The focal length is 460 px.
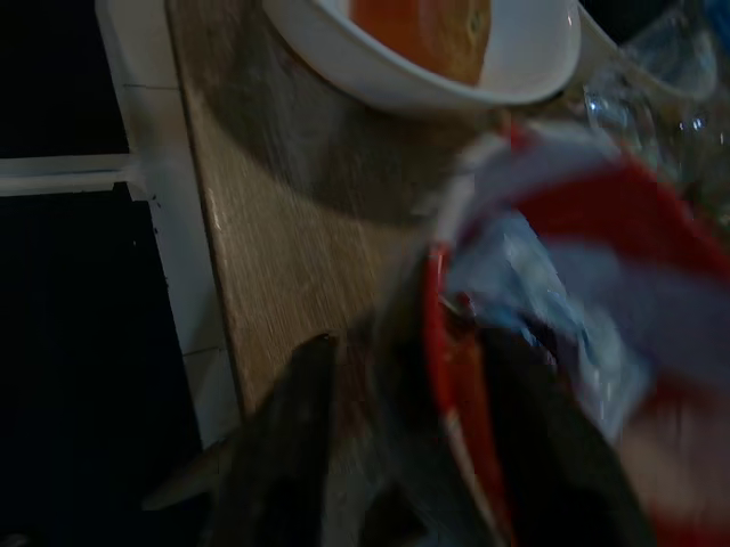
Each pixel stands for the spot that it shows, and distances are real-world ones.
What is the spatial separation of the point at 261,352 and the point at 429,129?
0.157 meters

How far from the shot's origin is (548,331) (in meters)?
0.170

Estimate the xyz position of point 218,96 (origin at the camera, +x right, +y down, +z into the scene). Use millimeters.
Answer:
(-68, -80, 212)

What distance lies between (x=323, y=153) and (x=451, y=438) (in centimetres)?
15.9

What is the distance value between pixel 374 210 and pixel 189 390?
2.402 feet

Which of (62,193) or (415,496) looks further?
(62,193)

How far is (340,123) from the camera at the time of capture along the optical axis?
235 mm

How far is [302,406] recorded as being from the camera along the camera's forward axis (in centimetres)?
8.0

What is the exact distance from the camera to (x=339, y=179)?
0.226 meters

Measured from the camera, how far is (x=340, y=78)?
216 mm

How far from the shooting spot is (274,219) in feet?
0.673

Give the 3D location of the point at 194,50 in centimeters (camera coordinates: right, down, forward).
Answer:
(-8.0, -10.2, 21.4)

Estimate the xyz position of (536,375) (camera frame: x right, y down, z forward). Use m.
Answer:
(0.032, 0.020, 0.085)

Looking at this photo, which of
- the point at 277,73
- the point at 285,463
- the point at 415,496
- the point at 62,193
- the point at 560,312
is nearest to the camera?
the point at 285,463

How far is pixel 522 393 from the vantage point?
0.082 metres

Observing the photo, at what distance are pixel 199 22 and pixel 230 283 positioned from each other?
131 mm

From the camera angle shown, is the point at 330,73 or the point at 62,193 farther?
the point at 62,193

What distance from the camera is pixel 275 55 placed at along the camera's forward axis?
0.751 feet

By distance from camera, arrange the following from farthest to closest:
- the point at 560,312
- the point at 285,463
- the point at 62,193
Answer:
the point at 62,193 → the point at 560,312 → the point at 285,463

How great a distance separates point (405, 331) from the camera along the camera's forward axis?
0.132 meters

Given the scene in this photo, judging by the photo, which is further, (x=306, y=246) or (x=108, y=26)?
(x=108, y=26)

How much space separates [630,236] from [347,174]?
131 millimetres

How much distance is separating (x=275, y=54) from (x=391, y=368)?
0.174m
